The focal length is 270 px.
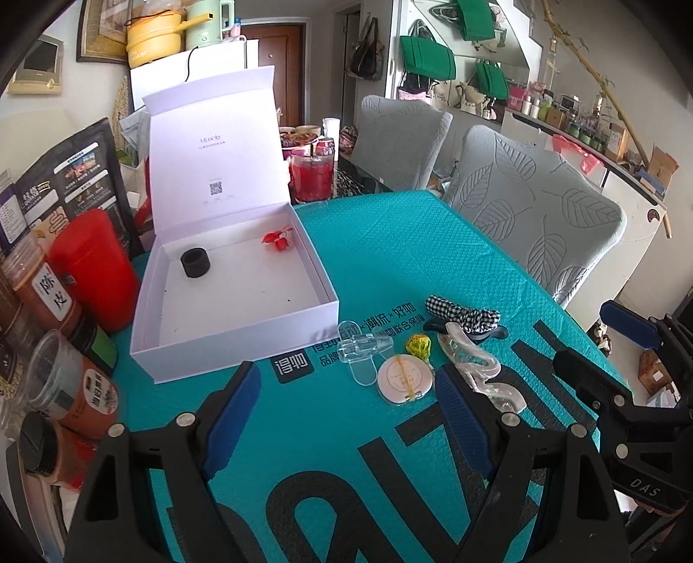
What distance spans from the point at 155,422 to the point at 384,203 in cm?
48.9

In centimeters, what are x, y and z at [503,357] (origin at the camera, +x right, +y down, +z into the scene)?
(19.0, 7.7, 27.3)

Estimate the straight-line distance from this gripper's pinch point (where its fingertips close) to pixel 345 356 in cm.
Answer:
12.5

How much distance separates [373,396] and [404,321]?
103mm

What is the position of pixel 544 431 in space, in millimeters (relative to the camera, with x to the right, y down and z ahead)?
(66, 46, 61)

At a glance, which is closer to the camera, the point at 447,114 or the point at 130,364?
the point at 130,364

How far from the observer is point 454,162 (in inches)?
72.75

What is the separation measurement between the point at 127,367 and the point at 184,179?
0.279 m

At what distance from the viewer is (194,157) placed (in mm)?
324

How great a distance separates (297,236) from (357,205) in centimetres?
16.0

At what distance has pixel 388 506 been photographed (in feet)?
0.548

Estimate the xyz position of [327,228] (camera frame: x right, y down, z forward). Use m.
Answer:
(-0.030, -0.107, 0.429)

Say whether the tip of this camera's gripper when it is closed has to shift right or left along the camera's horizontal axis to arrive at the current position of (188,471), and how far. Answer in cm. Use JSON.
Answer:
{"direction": "left", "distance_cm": 4.0}

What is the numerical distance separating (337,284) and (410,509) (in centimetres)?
27.3

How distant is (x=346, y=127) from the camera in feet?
7.269

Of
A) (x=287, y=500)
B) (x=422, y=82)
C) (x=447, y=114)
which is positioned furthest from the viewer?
(x=422, y=82)

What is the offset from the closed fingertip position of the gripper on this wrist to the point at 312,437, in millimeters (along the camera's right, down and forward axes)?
(-28, 93, 80)

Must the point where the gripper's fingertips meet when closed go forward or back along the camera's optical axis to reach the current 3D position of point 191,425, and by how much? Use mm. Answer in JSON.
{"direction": "back", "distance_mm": 64}

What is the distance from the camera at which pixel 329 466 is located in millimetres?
193

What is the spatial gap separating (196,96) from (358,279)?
0.404 m

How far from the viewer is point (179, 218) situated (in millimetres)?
332

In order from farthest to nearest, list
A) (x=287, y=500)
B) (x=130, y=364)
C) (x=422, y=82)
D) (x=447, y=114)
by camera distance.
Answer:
(x=422, y=82) → (x=447, y=114) → (x=130, y=364) → (x=287, y=500)

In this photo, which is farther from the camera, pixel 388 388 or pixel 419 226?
pixel 419 226

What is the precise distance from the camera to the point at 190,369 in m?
0.233

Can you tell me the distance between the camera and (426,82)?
1.432 meters

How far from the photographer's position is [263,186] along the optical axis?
1.203 ft
